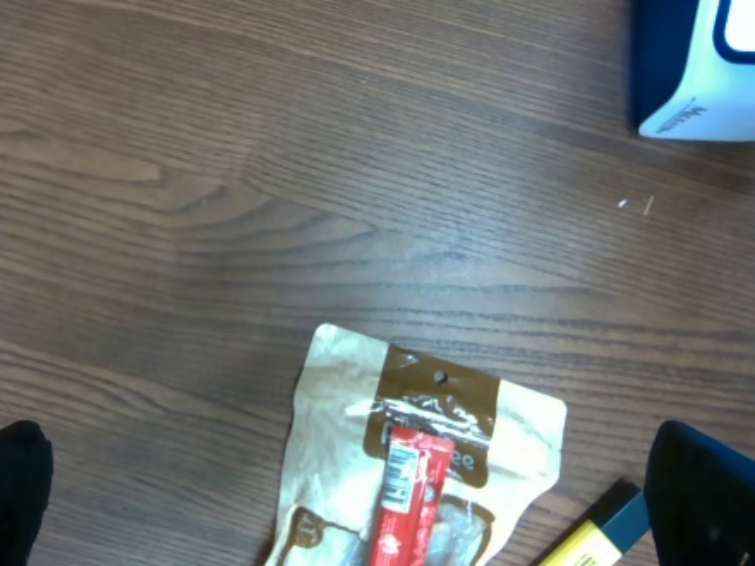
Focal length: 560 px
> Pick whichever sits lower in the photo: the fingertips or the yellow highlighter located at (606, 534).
The yellow highlighter located at (606, 534) is lower in the photo.
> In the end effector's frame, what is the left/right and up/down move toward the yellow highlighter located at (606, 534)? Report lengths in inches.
The gripper should go 5.9in to the right and 8.1in down.
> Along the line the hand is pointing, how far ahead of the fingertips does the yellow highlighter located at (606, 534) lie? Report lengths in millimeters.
Close to 142mm.
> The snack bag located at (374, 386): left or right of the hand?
Pretty sure it's right.
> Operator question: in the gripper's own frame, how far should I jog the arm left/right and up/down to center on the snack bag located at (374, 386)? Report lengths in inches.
The in-plane displacement from the gripper axis to the snack bag located at (374, 386) amounts to 0.7in to the right and 5.2in down.
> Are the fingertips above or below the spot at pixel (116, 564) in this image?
In the image, the fingertips are above the spot at pixel (116, 564).
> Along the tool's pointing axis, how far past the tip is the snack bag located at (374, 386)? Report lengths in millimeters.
The snack bag located at (374, 386): 181mm.
